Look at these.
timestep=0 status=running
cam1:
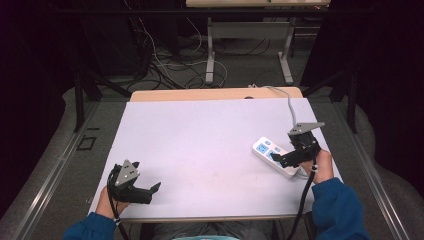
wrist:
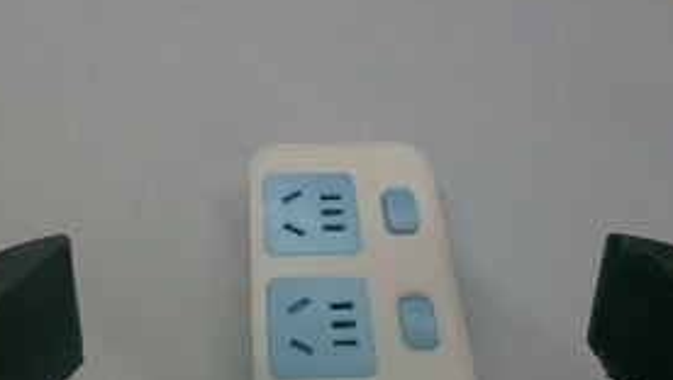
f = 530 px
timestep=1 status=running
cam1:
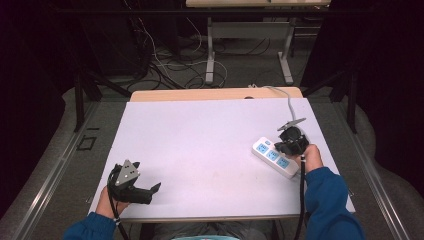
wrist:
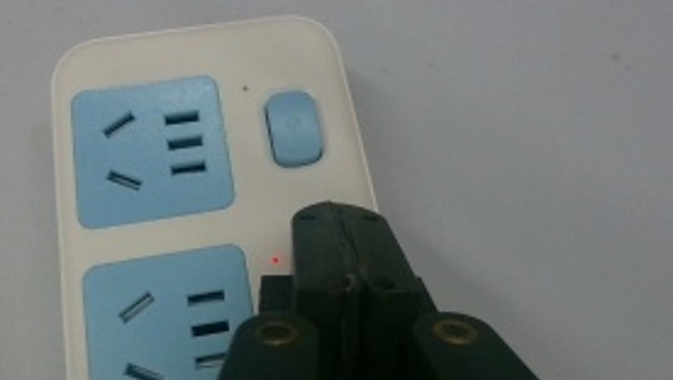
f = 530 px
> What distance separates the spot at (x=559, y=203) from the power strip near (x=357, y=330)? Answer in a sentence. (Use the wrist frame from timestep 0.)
That's roughly 12.5 cm.
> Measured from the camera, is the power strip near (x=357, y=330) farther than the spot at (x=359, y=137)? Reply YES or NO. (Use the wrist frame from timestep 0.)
NO.
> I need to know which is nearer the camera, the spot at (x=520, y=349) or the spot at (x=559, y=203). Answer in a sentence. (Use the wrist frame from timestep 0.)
The spot at (x=520, y=349) sits closer.
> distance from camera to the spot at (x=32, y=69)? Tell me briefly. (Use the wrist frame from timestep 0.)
Looks like 25.1 cm.
